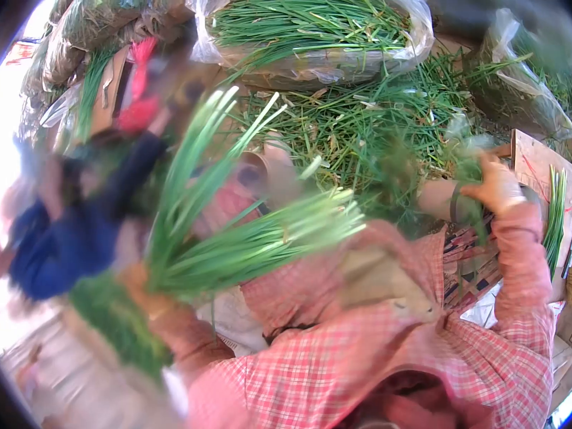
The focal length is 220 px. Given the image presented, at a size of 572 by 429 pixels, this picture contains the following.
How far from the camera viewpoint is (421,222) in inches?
23.81

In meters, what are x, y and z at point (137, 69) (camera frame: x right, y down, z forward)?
(-0.612, -0.578, 0.588)

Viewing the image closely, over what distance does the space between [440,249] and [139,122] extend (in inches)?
38.42

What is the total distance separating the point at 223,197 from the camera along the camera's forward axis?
30.0cm

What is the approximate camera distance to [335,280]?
32.4cm

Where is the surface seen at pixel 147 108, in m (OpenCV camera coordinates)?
(-0.520, -0.388, 0.624)

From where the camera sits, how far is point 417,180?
50.7 cm

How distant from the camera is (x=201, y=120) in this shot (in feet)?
0.99

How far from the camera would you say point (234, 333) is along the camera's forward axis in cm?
86.4

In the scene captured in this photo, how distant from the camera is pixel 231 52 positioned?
425mm

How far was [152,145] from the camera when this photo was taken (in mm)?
660

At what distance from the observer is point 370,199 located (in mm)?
601

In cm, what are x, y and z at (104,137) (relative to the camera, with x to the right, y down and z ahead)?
(-68.5, -28.4, 57.1)

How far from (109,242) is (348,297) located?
31.04 inches
